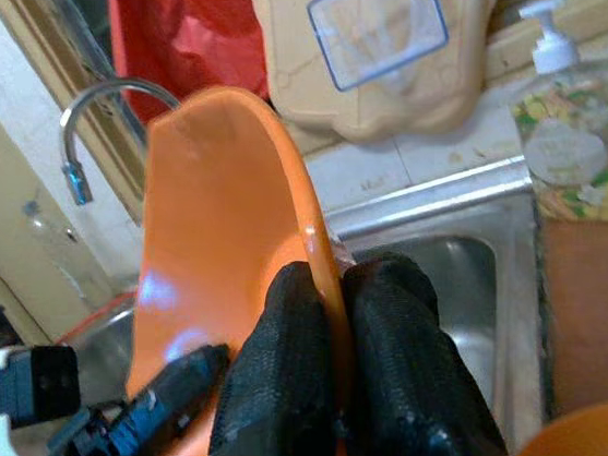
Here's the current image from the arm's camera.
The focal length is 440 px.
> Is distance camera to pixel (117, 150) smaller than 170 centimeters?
Yes
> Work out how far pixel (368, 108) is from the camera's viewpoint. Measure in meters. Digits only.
0.525
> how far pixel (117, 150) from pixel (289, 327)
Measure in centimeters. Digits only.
81.2
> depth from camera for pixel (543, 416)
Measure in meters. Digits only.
0.238
